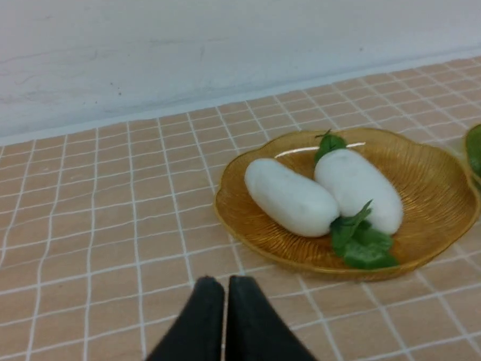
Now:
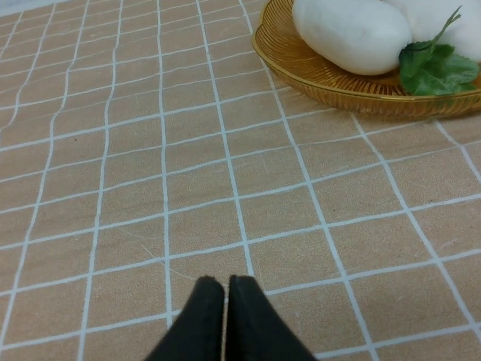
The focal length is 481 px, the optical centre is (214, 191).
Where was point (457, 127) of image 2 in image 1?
[379, 287]
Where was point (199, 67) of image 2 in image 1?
[168, 217]
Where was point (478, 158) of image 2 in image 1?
[394, 318]
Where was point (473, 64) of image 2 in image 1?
[387, 236]
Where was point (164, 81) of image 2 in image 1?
[138, 229]
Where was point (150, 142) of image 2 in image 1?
[128, 290]
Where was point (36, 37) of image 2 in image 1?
[19, 175]
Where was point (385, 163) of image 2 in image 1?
[324, 321]
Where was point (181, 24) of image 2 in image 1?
[152, 171]
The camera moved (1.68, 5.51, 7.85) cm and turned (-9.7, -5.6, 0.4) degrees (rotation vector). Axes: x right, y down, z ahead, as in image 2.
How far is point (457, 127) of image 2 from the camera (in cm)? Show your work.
In image 1: (379, 287)
Lens distortion: small
Corrected for the turn = (379, 287) rotated by (9.7, 5.6, -0.4) degrees = (430, 205)
Disparity in y = 205 - 127 = 78 px
Pixels from centre = 205 - 191 = 14 px
Depth = (focal length * move down - pixels from centre * move ahead) / disparity = (481 * 5.51 - 14 * 7.85) / 78 = (2650.31 - 109.9) / 78 = 2540.41 / 78 = 32.6 cm
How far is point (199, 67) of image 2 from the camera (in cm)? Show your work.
In image 1: (168, 217)
Lens distortion: small
Corrected for the turn = (168, 217) rotated by (9.7, 5.6, -0.4) degrees = (215, 135)
Disparity in y = 135 - 67 = 68 px
Pixels from centre = 135 - 191 = -56 px
Depth = (focal length * move down - pixels from centre * move ahead) / disparity = (481 * 5.51 - (-56) * 7.85) / 68 = (2650.31 - (-439.6)) / 68 = 3089.91 / 68 = 45.4 cm
